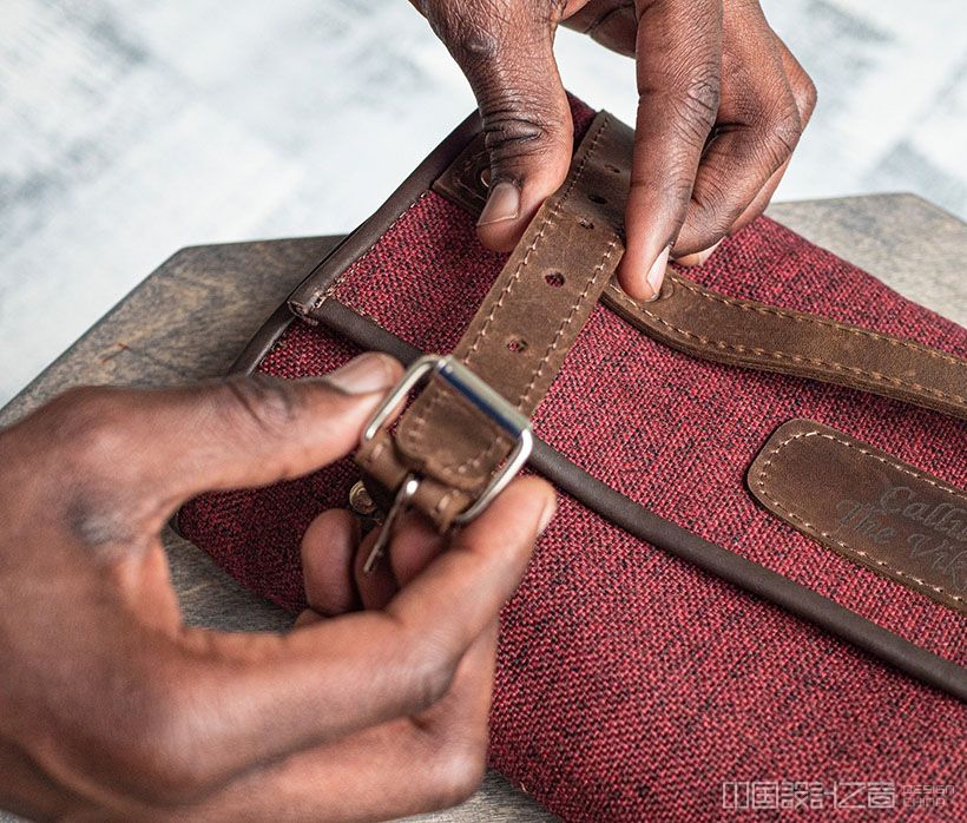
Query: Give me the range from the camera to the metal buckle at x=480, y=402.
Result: Around 37.7cm.
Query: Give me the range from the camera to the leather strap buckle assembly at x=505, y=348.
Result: Around 41.2cm.
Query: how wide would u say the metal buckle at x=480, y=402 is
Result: Around 3.5cm.
